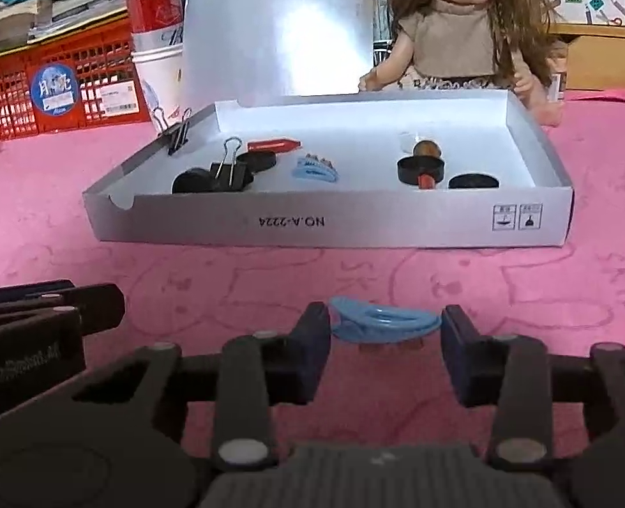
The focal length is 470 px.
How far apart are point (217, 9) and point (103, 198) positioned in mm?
325

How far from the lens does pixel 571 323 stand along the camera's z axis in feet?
0.612

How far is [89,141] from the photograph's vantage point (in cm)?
54.9

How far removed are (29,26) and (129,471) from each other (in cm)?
74.8

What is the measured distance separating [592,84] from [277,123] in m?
0.381

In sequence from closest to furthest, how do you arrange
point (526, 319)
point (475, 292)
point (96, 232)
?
point (526, 319), point (475, 292), point (96, 232)

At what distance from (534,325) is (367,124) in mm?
295

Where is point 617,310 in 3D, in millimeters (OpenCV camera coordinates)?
(139, 30, 187)

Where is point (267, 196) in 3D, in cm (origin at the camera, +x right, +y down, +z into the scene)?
(-2.5, -3.1, 25.5)

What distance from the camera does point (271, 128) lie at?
464 mm

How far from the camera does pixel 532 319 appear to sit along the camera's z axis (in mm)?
194

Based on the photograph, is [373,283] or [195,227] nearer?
[373,283]

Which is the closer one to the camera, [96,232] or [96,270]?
[96,270]

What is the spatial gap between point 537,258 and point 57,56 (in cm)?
67.3

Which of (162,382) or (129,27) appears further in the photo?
(129,27)

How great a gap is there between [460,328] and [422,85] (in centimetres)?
42.9

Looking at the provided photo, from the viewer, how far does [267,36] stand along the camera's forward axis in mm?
496

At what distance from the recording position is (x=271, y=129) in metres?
0.461

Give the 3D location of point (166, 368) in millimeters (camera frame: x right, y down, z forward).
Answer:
(-27, 21, 84)

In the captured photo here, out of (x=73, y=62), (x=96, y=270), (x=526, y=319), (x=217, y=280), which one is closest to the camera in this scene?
(x=526, y=319)

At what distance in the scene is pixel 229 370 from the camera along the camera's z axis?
0.084 metres

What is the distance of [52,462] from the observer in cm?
5.4

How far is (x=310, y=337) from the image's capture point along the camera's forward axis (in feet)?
0.352
